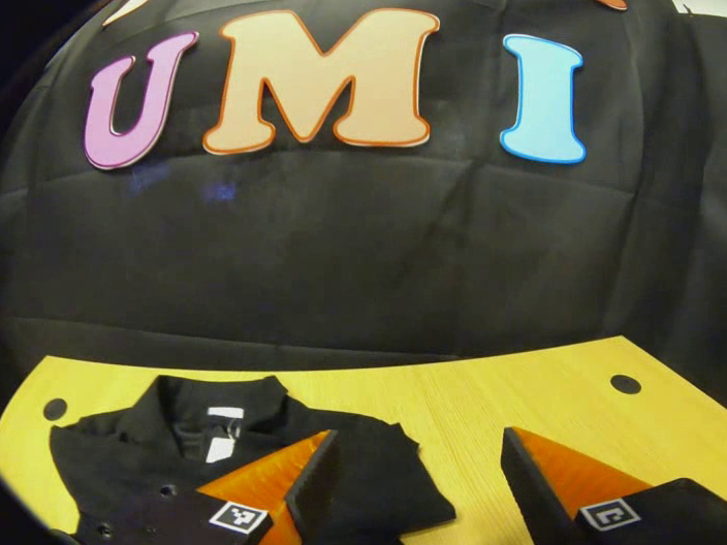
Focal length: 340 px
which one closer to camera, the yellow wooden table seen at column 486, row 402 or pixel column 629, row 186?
That would be the yellow wooden table seen at column 486, row 402.
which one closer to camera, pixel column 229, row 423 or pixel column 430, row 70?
That would be pixel column 229, row 423.
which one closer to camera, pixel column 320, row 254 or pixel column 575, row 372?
That would be pixel column 575, row 372.
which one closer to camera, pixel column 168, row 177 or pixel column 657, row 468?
That would be pixel column 657, row 468.
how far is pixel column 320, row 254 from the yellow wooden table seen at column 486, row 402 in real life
Just about 33.9 cm.
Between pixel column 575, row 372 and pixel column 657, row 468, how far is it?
Estimated: 20.9 cm.
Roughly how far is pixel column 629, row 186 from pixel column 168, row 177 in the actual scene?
77.5 cm or so.
